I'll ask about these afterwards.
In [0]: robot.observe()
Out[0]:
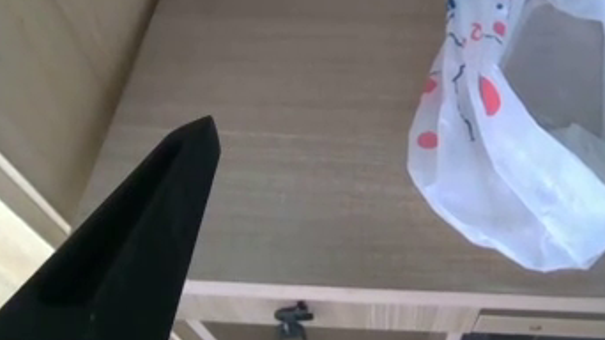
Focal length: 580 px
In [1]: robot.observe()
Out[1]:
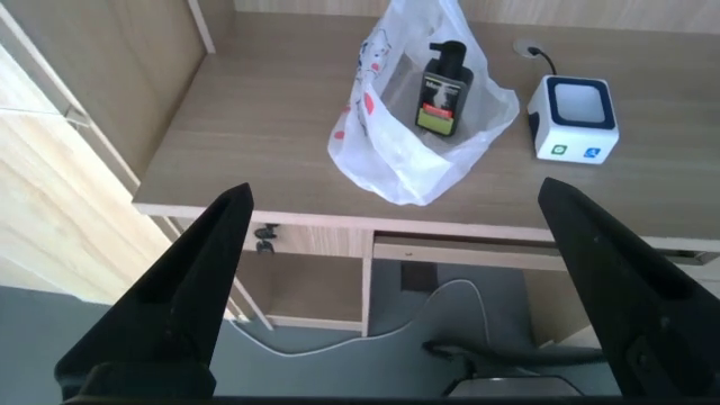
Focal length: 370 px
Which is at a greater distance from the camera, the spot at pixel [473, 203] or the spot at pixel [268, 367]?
the spot at pixel [268, 367]
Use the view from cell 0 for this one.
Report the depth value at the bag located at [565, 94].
18.9 inches
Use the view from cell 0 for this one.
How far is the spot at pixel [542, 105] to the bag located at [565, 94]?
0.9 inches
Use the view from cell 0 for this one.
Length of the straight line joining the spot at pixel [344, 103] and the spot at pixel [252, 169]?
3.8 inches
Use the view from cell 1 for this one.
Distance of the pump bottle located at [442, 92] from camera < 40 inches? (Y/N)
Y
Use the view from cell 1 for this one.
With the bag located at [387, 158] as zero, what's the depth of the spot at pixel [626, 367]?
-14.3 inches
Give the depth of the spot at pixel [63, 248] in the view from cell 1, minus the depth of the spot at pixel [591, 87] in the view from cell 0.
10.4 inches
